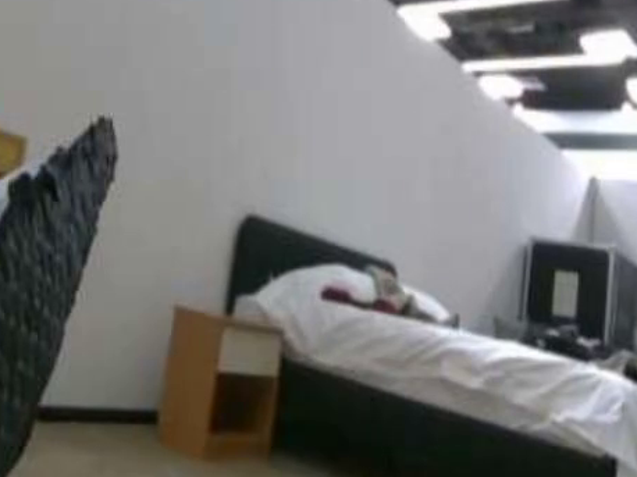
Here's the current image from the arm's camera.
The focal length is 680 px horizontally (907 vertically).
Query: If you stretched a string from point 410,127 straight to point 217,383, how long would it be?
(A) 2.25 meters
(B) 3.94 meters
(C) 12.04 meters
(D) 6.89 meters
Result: A
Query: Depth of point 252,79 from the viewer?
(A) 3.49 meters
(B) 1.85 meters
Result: A
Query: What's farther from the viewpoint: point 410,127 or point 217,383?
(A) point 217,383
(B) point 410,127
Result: B
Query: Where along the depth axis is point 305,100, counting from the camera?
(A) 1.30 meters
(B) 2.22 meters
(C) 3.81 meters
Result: C
